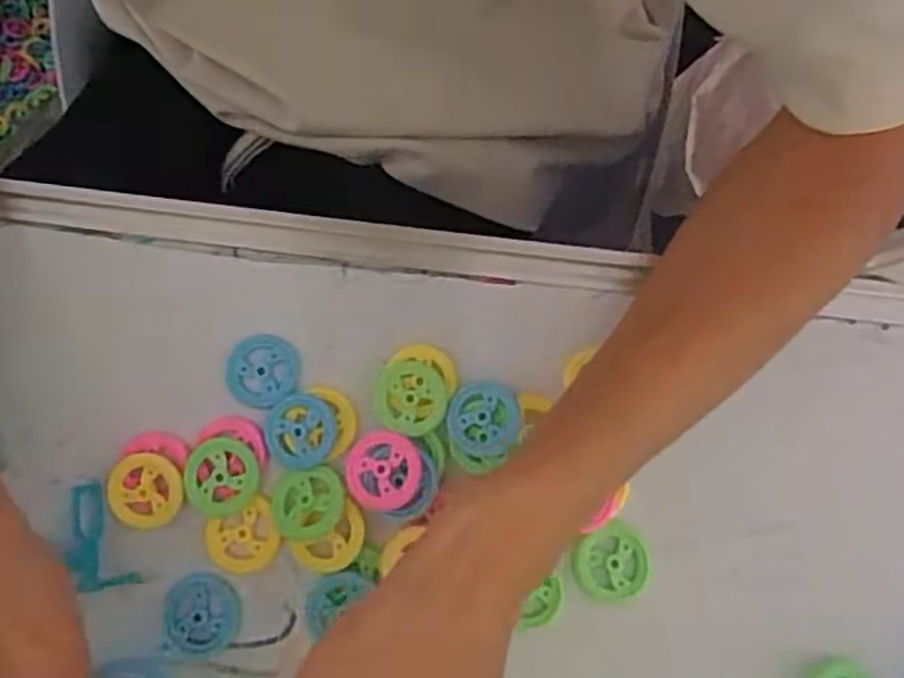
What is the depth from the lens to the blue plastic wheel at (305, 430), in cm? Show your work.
Opposite edges: (300, 391), (300, 469)
Physical size parallel to the image plane ≈ 3.2 cm
Size in the image = 469 - 391 = 78 px
Focal length ≈ 770 px
Distance = focal length · physical size / size in the image = 770 · 3.2 / 78 = 31.6 cm
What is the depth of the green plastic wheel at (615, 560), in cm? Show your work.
Opposite edges: (616, 519), (616, 600)
Physical size parallel to the image plane ≈ 3.2 cm
Size in the image = 600 - 519 = 81 px
Distance = focal length · physical size / size in the image = 770 · 3.2 / 81 = 30.4 cm
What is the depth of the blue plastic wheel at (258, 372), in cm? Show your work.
Opposite edges: (225, 371), (301, 371)
Physical size parallel to the image plane ≈ 3.2 cm
Size in the image = 301 - 225 = 76 px
Distance = focal length · physical size / size in the image = 770 · 3.2 / 76 = 32.4 cm
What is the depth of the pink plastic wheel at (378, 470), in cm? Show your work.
Opposite edges: (383, 429), (383, 513)
Physical size parallel to the image plane ≈ 3.3 cm
Size in the image = 513 - 429 = 84 px
Distance = focal length · physical size / size in the image = 770 · 3.3 / 84 = 30.2 cm
